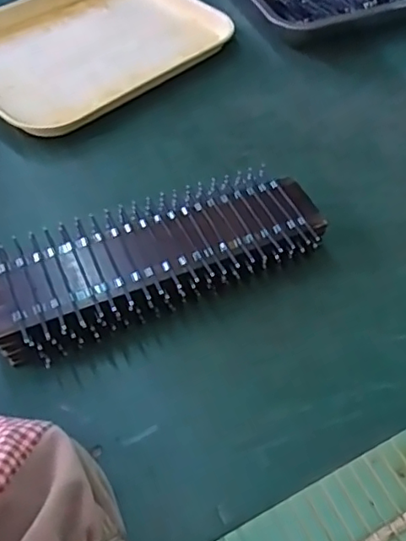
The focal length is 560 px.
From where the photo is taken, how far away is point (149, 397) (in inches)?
16.47

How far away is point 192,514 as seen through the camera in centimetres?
36.6

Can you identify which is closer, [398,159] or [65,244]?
[65,244]

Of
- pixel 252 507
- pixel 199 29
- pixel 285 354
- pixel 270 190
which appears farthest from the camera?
pixel 199 29

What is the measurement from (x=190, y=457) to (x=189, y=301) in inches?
4.77

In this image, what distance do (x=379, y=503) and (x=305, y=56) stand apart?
51.9 cm

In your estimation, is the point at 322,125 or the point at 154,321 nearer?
the point at 154,321

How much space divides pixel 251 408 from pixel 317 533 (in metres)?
0.098

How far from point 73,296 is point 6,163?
21.7cm

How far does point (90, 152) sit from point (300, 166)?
0.698 ft

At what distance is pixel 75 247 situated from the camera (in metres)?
0.452

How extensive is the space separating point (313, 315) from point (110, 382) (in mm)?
167

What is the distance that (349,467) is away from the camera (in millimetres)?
375

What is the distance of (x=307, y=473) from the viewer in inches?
14.81

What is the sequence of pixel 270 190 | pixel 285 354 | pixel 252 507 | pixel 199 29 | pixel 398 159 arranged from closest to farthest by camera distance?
1. pixel 252 507
2. pixel 285 354
3. pixel 270 190
4. pixel 398 159
5. pixel 199 29

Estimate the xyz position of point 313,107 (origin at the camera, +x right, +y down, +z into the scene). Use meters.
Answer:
(0.124, -0.182, 0.619)

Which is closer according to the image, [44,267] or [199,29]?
[44,267]

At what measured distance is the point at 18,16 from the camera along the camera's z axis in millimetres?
706

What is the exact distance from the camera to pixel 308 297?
0.464 meters

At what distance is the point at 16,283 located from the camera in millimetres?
434

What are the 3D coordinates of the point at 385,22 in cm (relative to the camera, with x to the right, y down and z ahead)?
(23.3, -31.6, 69.5)

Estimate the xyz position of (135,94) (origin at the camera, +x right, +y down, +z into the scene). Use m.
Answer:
(-0.070, -0.188, 0.617)

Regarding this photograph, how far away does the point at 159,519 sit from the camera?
0.366 meters
